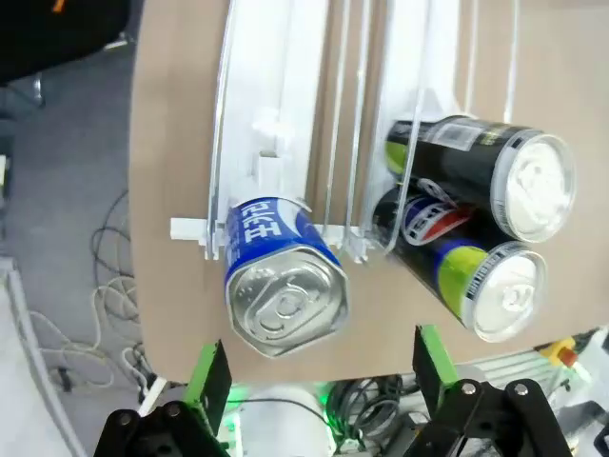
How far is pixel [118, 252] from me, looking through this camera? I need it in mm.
1133 mm

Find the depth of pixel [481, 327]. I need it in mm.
162 mm

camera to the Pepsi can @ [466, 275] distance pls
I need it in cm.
16.0 cm

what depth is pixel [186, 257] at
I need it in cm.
26.6 cm

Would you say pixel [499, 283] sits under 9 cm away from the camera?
no

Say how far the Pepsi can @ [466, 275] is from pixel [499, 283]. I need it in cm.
1.7 cm

